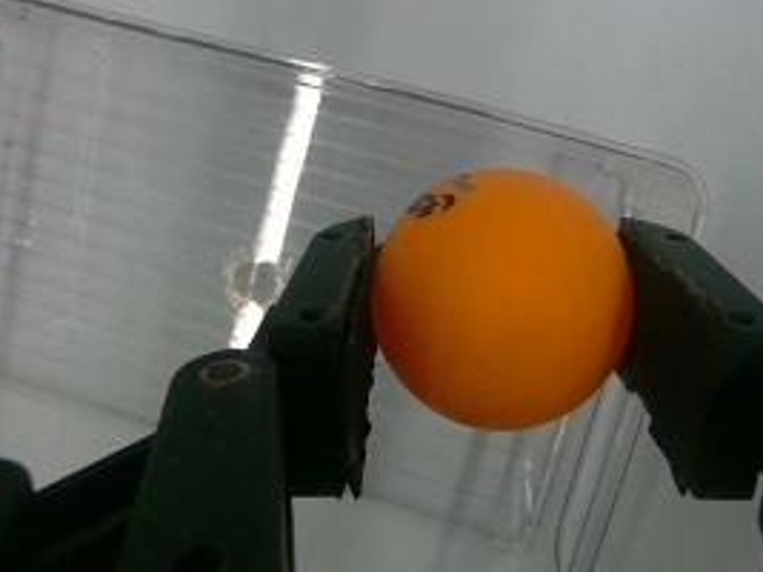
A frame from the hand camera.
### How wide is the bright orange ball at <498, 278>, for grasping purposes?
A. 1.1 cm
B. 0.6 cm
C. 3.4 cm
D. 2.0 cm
C

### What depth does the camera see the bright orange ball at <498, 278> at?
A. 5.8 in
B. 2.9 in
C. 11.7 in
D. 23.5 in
B

